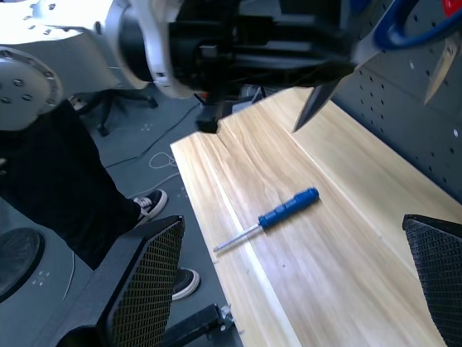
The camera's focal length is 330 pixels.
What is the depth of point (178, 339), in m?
0.88
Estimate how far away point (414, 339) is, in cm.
29.1
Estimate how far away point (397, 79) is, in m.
0.38
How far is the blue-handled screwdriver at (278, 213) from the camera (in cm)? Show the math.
Real span ~ 15.1 cm
Opposite edges: (214, 249), (317, 192)
Span in pixels = sqrt((317 - 214)**2 + (249 - 192)**2) = 118 px
Depth = focal length * real span / span in pixels = 330 * 15.1 / 118 = 42.2 cm
